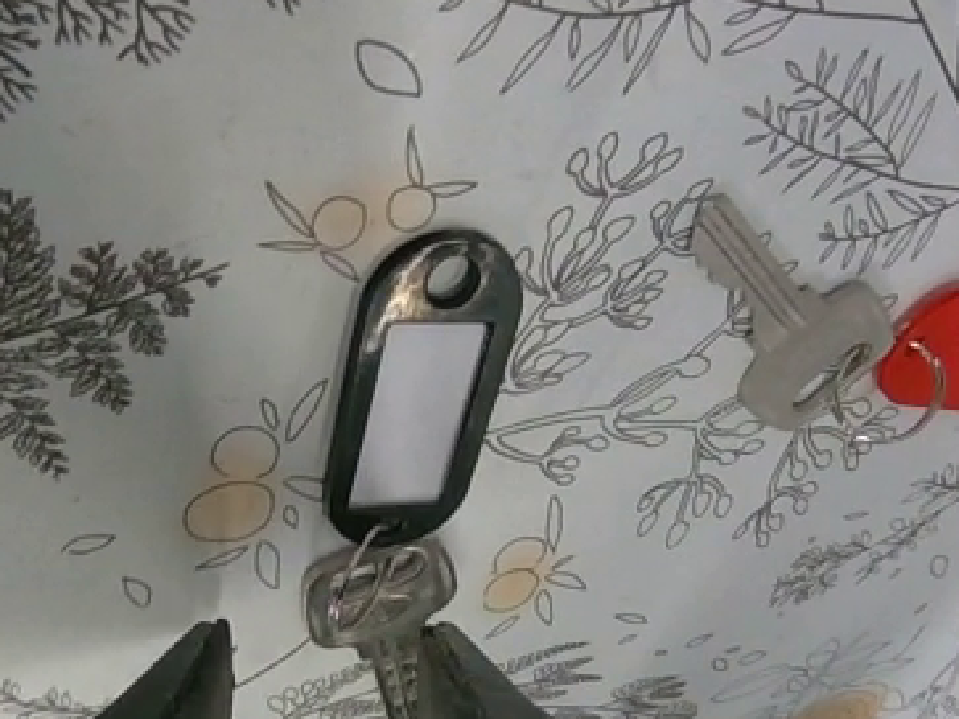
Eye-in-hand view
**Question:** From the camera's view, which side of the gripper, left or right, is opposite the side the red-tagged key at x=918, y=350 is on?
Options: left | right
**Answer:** left

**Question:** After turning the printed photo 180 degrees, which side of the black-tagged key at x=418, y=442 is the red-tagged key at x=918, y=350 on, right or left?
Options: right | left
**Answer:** left

